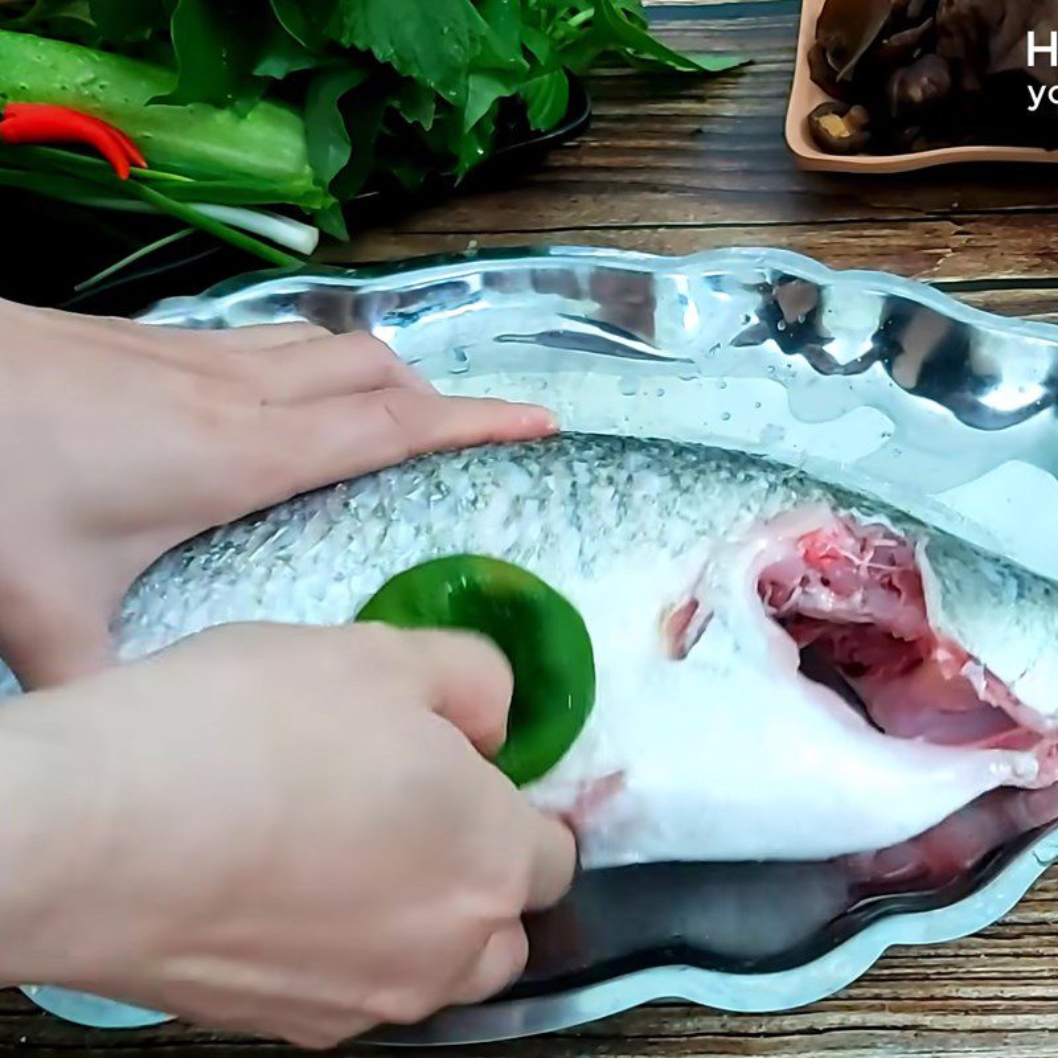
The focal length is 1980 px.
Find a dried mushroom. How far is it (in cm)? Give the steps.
Position in the image: (840, 128)
Edges: (808, 119), (869, 136)
Span in pixels = √((869 - 808)² + (136 - 119)²) = 63 px
True span ≈ 1.6 cm
Depth = focal length · true span / span in pixels = 1980 · 1.6 / 63 = 50.3 cm
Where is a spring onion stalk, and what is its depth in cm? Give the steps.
Position in the image: (234, 218)
Edges: (76, 200), (319, 237)
Span in pixels = √((319 - 76)² + (237 - 200)²) = 246 px
True span ≈ 6.5 cm
Depth = focal length · true span / span in pixels = 1980 · 6.5 / 246 = 52.3 cm
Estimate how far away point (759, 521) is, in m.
0.39
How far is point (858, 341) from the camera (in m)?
0.46
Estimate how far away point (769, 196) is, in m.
0.53
